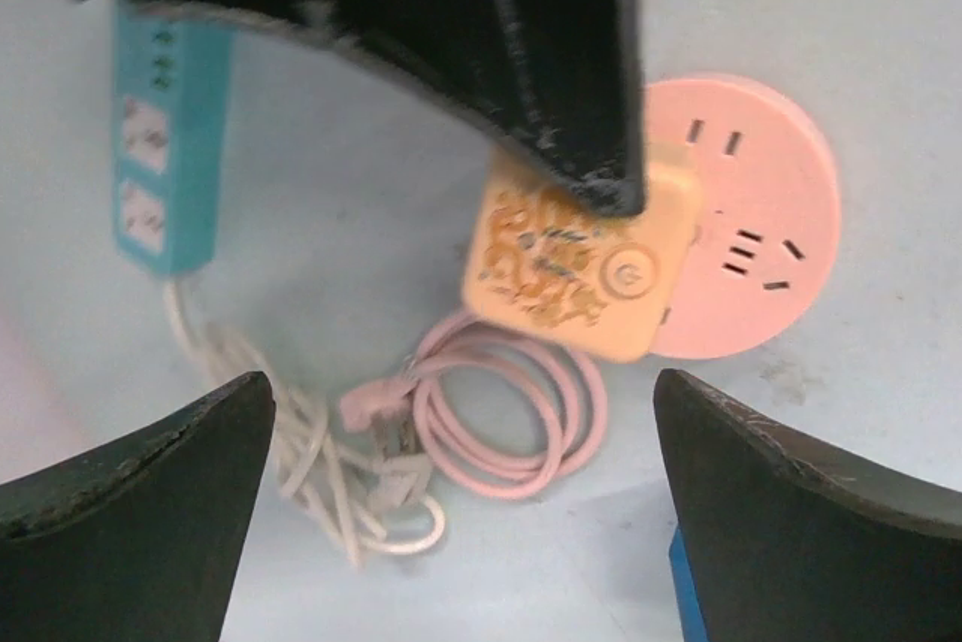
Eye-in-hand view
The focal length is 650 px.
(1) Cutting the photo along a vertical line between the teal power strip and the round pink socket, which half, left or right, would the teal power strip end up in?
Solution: left
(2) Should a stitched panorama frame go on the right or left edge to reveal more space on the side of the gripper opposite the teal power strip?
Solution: right
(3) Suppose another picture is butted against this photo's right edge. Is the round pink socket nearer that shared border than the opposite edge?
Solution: yes
